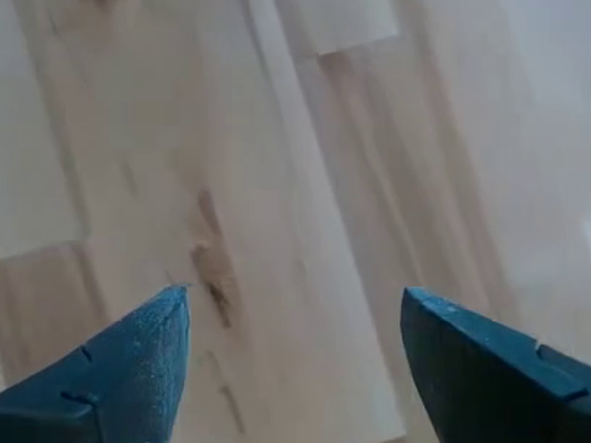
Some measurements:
| the spot at pixel (28,239) camera depth (centimeters) | 16 |
| depth of the spot at pixel (355,241) (centimeters) | 18 |
| farther from lens, the spot at pixel (151,388) or the spot at pixel (580,178) | spot at pixel (580,178) |
| est. distance the spot at pixel (580,178) to the spot at pixel (0,274) (centimeters) | 22 |
